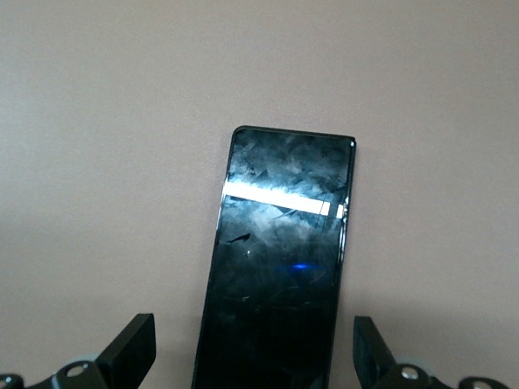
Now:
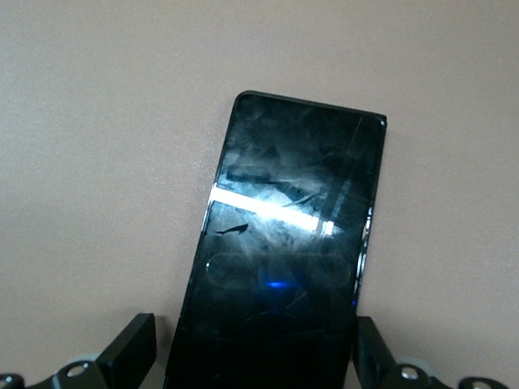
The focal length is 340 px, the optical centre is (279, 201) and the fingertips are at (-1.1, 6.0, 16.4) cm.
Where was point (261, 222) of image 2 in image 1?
[260, 231]
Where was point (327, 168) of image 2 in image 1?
[309, 184]
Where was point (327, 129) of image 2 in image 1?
[307, 153]
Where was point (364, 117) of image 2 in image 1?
[337, 140]
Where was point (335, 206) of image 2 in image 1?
[317, 215]
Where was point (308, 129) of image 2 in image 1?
[292, 154]
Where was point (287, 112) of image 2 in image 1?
[274, 141]
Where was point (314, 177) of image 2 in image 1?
[299, 193]
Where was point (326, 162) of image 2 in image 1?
[307, 179]
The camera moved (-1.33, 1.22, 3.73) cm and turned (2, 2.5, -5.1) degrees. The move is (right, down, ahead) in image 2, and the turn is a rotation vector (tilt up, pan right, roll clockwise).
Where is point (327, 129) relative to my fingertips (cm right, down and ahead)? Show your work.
In image 1: (307, 153)
Lens distortion: small
With the camera's turn undone = (307, 153) rotated by (-2, -2.5, 5.1) degrees = (296, 167)
Parallax in y = 167 - 129 = 38 px
Pixels from centre = 167 - 201 = -34 px
Depth = (focal length * move down - pixels from centre * move ahead) / parallax = (340 * 1.22 - (-34) * 3.73) / 38 = (414.8 - (-126.82)) / 38 = 541.62 / 38 = 14.3 cm
Right of the camera = (x - centre x) * depth / focal length = (327 - 279) * 14.3 / 340 = 2.0 cm
Down from the camera = (y - centre y) * depth / focal length = (129 - 201) * 14.3 / 340 = -3.0 cm
Offset = (right, down, depth) - fingertips = (2.0, -3.0, 14.3) - (-1.1, 6.0, 16.4) = (3.1, -9.0, -2.1) cm
Between the fingers? no
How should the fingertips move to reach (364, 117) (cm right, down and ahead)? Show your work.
In image 1: (337, 140)
Lens distortion: small
With the camera's turn undone = (337, 140) rotated by (-2, -2.5, 5.1) degrees = (326, 157)
Parallax in y = 157 - 117 = 40 px
Pixels from centre = 157 - 201 = -44 px
Depth = (focal length * move down - pixels from centre * move ahead) / parallax = (340 * 1.22 - (-44) * 3.73) / 40 = (414.8 - (-164.12)) / 40 = 578.92 / 40 = 14.5 cm
Right of the camera = (x - centre x) * depth / focal length = (364 - 279) * 14.5 / 340 = 3.6 cm
Down from the camera = (y - centre y) * depth / focal length = (117 - 201) * 14.5 / 340 = -3.6 cm
Offset = (right, down, depth) - fingertips = (3.6, -3.6, 14.5) - (-1.1, 6.0, 16.4) = (4.7, -9.6, -1.9) cm
Between the fingers? no
